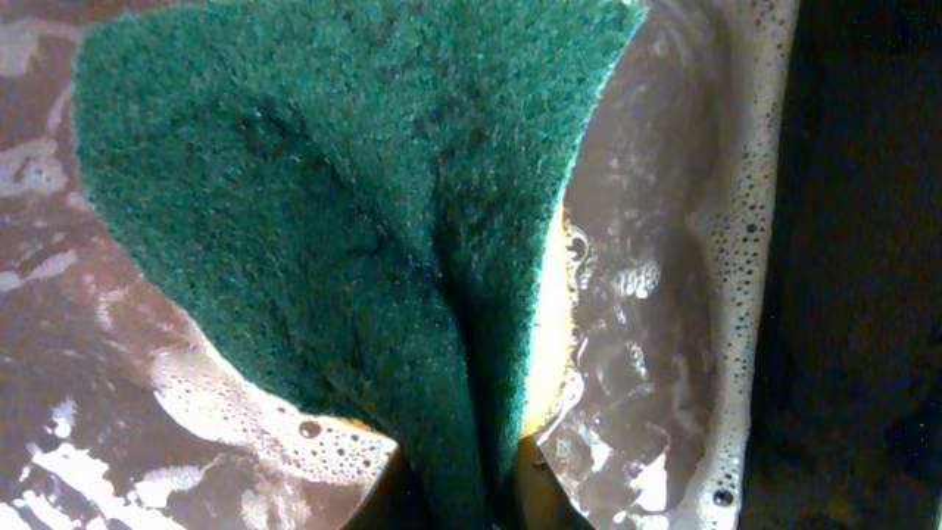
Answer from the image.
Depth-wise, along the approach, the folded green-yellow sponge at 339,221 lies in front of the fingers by 16 mm.
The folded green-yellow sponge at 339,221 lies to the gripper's left.
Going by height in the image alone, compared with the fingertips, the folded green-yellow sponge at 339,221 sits higher.
